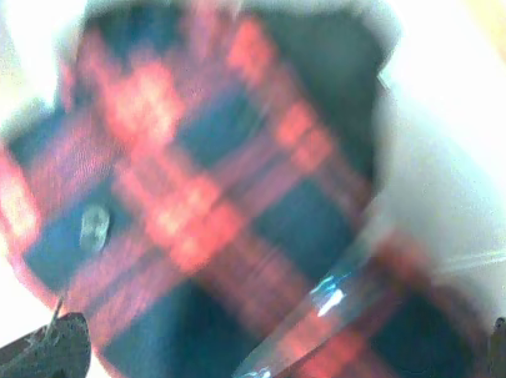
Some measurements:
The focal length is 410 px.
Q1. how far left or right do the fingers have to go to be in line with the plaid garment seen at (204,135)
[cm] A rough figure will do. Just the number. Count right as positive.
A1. -4

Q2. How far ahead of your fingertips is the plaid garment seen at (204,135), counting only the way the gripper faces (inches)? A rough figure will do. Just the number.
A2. 5

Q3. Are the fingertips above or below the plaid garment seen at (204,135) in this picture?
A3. below

